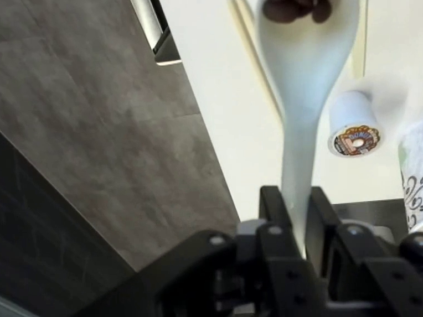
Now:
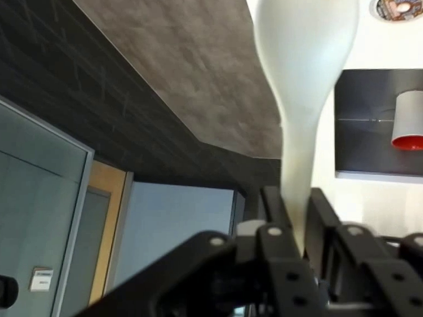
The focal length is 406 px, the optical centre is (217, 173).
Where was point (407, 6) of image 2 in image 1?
[361, 141]
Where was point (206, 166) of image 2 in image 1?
out of view
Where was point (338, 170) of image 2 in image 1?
hidden
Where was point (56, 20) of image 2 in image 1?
[19, 188]
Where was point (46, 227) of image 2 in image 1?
out of view
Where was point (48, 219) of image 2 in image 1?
out of view
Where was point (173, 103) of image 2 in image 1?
[136, 262]
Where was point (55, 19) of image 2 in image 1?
[17, 188]
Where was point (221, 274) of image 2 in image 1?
on the gripper
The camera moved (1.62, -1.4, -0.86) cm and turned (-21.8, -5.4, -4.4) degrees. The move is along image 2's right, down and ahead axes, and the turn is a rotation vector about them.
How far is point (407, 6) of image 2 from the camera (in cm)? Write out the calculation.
Match in image 1: (361, 141)
Lens distortion: small
Corrected for the turn = (361, 141) rotated by (21.8, 5.4, 4.4) degrees = (434, -18)
Parallax in x = 434 - 407 = 27 px
Pixels from centre = 434 - 217 = 217 px
Depth = (focal length * move right - pixels from centre * move ahead) / parallax = (406 * 1.62 - 217 * (-0.86)) / 27 = (657.72 - (-186.62)) / 27 = 844.34 / 27 = 31.3 cm
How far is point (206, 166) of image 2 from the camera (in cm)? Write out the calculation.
Match in image 1: out of view, so can't triangulate
Depth by eye: about 445.6 cm
